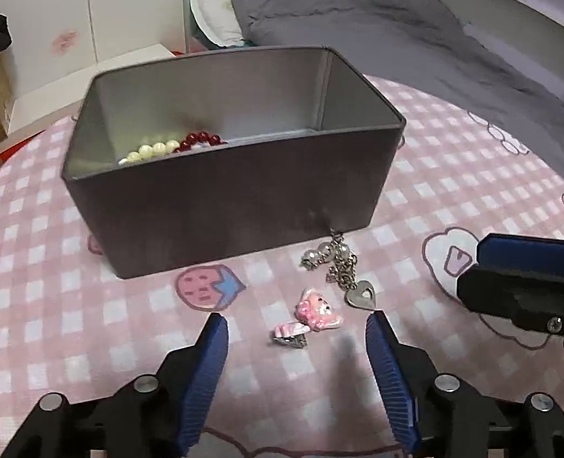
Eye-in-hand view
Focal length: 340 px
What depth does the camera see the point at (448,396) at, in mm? 67 mm
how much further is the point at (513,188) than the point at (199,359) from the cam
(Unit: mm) 129 mm
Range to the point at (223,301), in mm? 149 mm
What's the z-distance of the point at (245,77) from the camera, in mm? 186 mm
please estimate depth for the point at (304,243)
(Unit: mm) 172 mm
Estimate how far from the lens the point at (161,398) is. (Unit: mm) 72 mm
